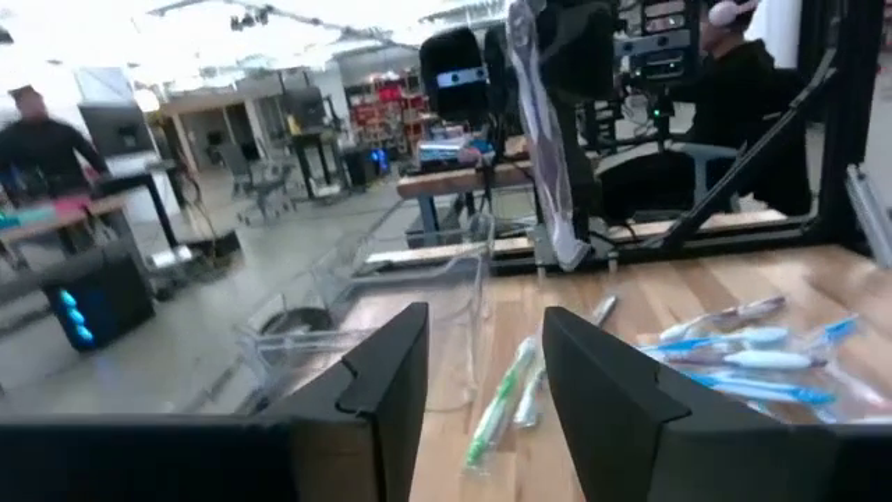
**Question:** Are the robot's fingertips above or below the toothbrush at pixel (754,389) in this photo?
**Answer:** The robot's fingertips appear above the toothbrush at pixel (754,389) in the photo.

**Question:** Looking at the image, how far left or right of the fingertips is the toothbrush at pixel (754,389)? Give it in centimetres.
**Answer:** 24.0 centimetres right to line up with the toothbrush at pixel (754,389).

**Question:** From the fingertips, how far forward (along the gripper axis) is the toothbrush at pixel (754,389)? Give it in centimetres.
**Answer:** Around 21.1 centimetres forward.

